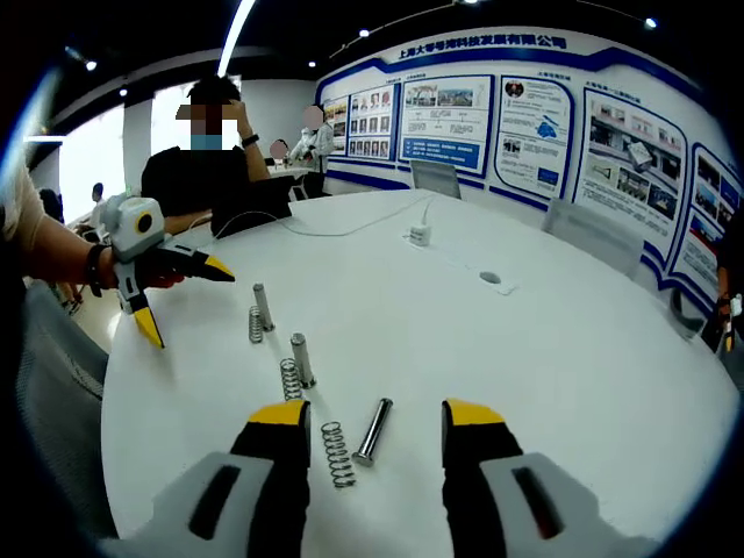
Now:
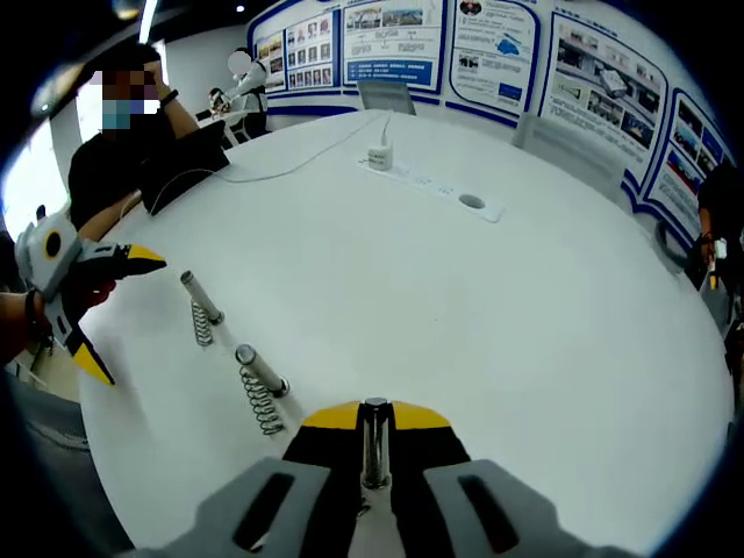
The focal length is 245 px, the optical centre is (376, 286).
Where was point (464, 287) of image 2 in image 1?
[468, 340]
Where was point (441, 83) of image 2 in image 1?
[486, 167]
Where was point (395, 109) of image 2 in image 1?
[442, 191]
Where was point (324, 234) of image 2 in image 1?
[365, 287]
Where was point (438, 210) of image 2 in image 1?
[460, 283]
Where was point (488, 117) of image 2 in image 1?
[527, 203]
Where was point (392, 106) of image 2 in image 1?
[439, 187]
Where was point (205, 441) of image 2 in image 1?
[231, 408]
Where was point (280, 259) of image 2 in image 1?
[328, 299]
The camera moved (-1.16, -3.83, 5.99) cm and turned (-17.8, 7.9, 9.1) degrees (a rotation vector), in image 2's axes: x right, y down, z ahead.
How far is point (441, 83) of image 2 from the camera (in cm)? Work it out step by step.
Match in image 1: (486, 167)
Lens distortion: too large to triangulate
Estimated depth: about 148.0 cm
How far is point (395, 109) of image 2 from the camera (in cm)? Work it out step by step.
Match in image 1: (442, 191)
Lens distortion: too large to triangulate
Estimated depth: about 126.7 cm
